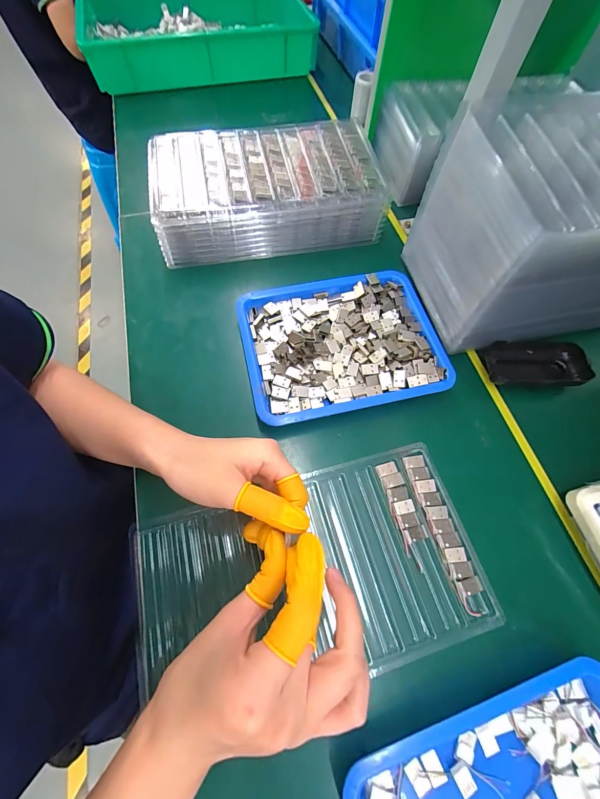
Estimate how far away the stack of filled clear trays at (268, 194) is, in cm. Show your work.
Opposite edges: (148, 209), (386, 183)
Actual size ≈ 33.2 cm
Size in the image = sqrt((386 - 148)^2 + (209 - 183)^2) = 239 px
Focal length ≈ 320 px
Distance from the camera = focal length * actual size / size in the image = 320 * 33.2 / 239 = 44.5 cm
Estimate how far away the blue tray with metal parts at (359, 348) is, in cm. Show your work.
Opposite edges: (245, 363), (432, 325)
Actual size ≈ 22.0 cm
Size in the image = sqrt((432 - 245)^2 + (363 - 325)^2) = 191 px
Distance from the camera = focal length * actual size / size in the image = 320 * 22.0 / 191 = 36.9 cm
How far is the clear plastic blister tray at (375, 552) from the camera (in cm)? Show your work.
Opposite edges: (139, 667), (482, 566)
Actual size ≈ 31.3 cm
Size in the image = sqrt((482 - 139)^2 + (667 - 566)^2) = 358 px
Distance from the camera = focal length * actual size / size in the image = 320 * 31.3 / 358 = 28.0 cm
